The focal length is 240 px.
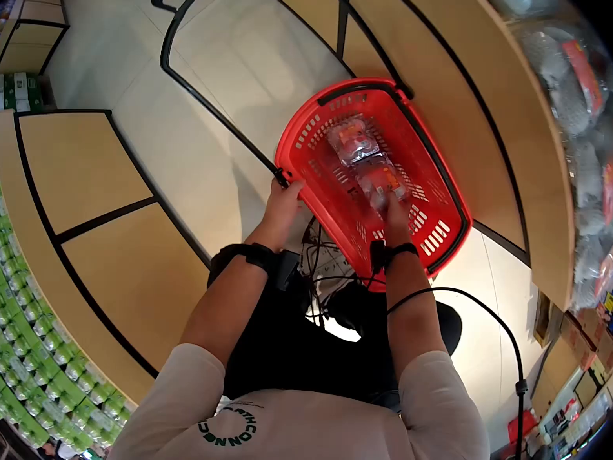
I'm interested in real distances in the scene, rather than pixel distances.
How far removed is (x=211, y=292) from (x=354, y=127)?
1.753ft

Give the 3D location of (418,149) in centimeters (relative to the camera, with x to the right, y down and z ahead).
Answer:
(26.0, -18.5, 48.9)

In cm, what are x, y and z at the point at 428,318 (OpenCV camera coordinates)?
(20.1, 14.0, 33.6)

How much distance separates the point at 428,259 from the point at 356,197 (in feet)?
1.185

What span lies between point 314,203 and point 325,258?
42.6 cm

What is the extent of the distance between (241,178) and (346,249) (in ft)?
1.727

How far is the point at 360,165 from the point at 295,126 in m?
0.329

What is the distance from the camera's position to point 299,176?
1.660 ft

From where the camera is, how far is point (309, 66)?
710 mm

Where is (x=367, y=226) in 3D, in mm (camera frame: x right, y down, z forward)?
(206, -13, 797)

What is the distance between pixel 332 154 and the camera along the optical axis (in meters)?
0.793

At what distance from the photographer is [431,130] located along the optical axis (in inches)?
16.75

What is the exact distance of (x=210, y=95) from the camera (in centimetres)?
73.4

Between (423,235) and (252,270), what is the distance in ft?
1.611

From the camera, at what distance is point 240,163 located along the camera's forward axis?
2.787ft

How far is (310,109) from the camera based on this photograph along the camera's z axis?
45.0 centimetres

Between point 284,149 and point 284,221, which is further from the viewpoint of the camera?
point 284,149

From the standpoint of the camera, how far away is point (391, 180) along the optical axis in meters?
0.608

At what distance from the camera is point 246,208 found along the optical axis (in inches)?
35.14
